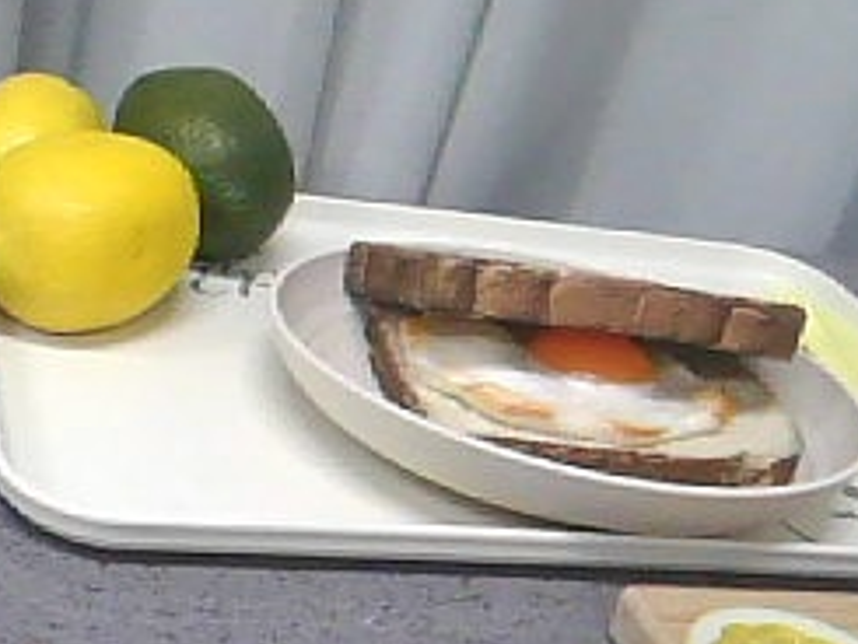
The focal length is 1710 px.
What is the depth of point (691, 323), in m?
0.532
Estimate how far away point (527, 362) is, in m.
0.534
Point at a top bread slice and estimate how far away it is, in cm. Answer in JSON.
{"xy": [393, 274], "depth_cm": 54.4}
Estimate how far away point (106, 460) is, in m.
0.491
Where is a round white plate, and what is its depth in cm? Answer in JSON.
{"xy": [698, 516], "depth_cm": 48.9}
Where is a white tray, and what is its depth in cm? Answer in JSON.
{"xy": [159, 432], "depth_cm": 51.3}
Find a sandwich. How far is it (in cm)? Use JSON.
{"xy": [558, 362], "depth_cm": 53.8}
